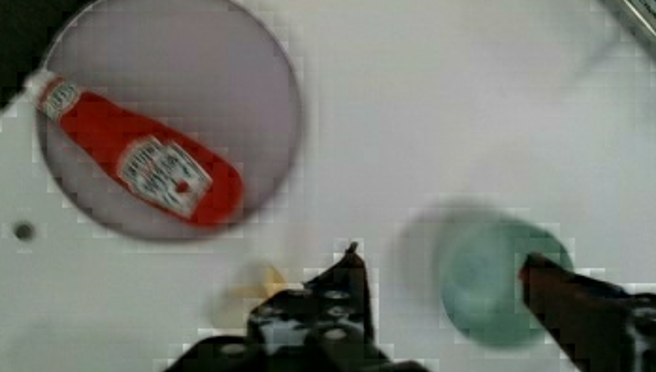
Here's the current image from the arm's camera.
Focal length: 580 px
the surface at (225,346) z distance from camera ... 4 in
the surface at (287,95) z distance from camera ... 21 in
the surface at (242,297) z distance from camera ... 22 in
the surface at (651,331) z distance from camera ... 5 in
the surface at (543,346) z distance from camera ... 22 in
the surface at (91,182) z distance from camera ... 21 in
